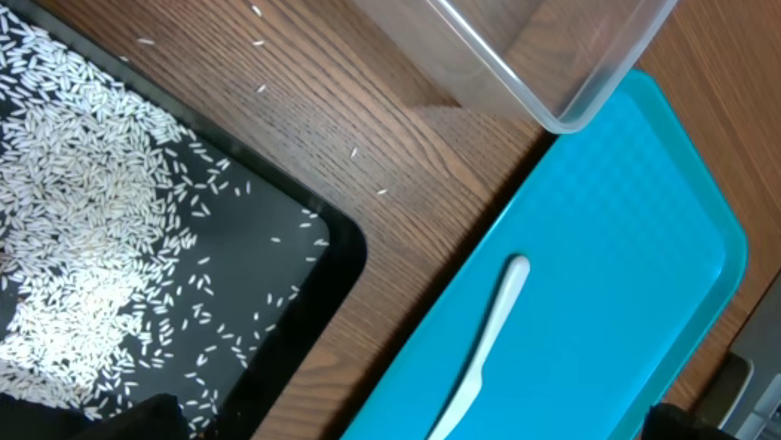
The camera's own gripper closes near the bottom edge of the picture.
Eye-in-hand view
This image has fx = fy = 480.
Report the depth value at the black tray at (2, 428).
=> 23.5 cm
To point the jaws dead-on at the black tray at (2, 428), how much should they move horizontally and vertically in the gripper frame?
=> left 20.2 cm, then down 11.0 cm
